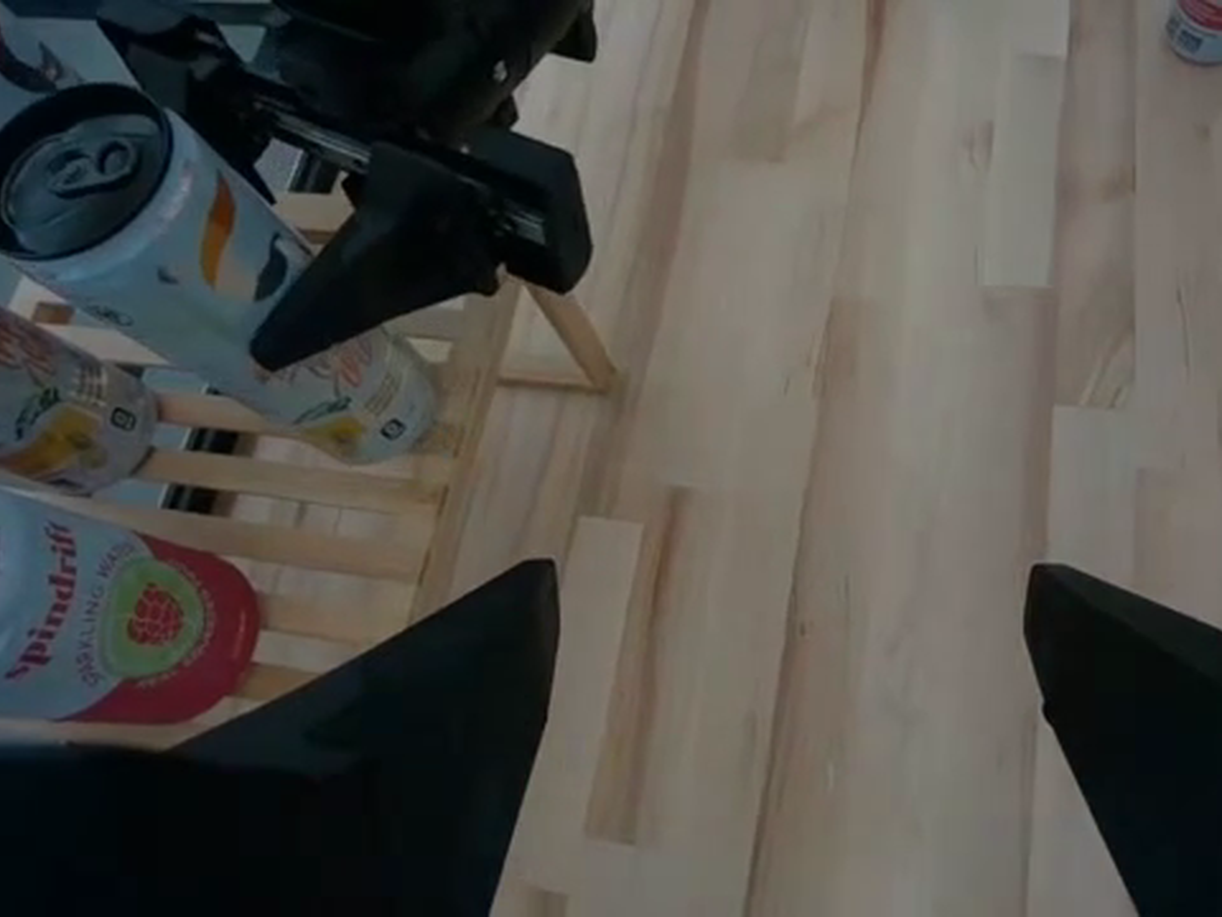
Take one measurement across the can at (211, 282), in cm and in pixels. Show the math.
True size ≈ 5.4 cm
Edge pixels: (164, 356), (264, 200)
Size in pixels = √((264 − 164)² + (356 − 200)²) = 185 px
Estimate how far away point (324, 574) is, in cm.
33.5
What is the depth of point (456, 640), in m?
0.08
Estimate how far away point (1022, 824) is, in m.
0.42
